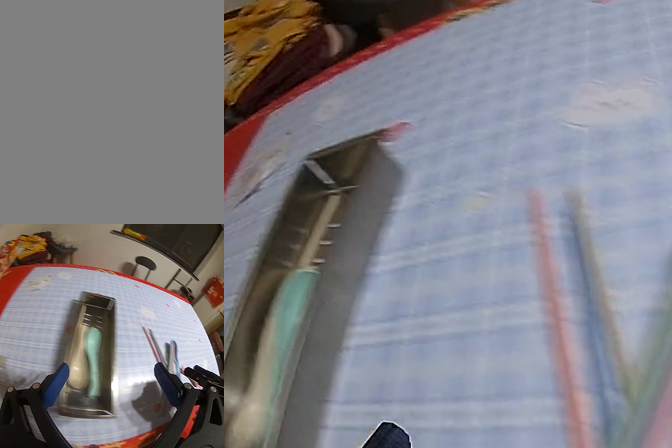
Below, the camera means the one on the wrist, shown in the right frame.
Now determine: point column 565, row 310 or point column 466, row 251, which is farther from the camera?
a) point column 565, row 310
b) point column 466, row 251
b)
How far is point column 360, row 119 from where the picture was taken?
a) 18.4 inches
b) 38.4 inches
a)
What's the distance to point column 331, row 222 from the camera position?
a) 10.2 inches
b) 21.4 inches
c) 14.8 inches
c)
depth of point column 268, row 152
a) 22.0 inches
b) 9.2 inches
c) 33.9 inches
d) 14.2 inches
a)
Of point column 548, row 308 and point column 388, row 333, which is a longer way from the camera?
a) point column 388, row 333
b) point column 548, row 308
a)
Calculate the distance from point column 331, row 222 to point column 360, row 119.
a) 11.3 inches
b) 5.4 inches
b)
